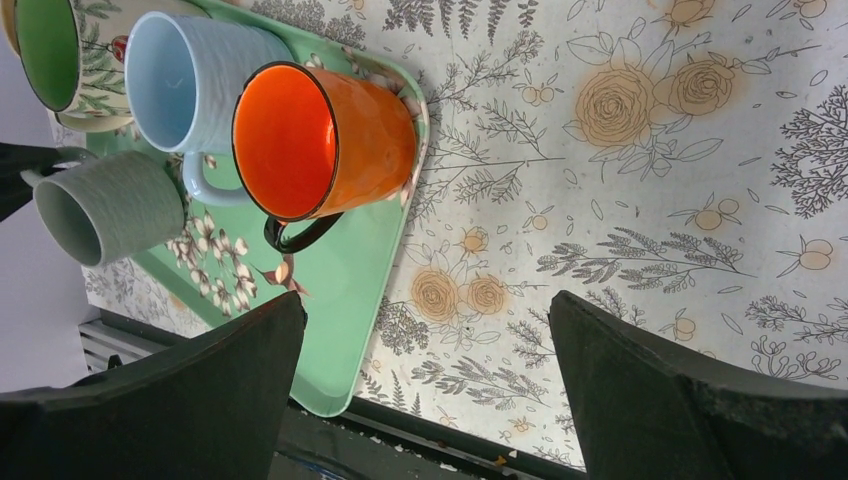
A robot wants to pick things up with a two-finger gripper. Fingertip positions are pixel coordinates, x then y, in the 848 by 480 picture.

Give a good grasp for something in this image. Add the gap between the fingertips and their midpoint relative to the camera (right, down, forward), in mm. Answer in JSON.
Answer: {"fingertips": [[324, 377], [339, 425]], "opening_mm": 48, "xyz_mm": [-88, 144, 396]}

